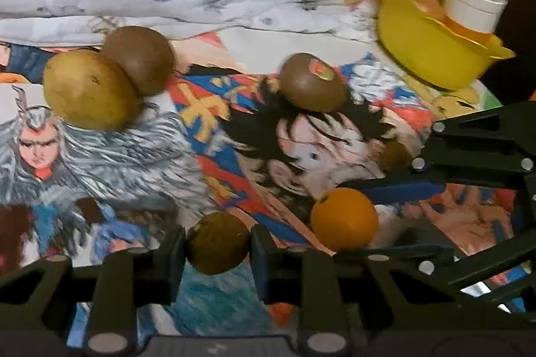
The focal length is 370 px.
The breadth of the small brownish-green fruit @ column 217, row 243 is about 29 mm.
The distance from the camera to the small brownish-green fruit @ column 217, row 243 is 151 mm.
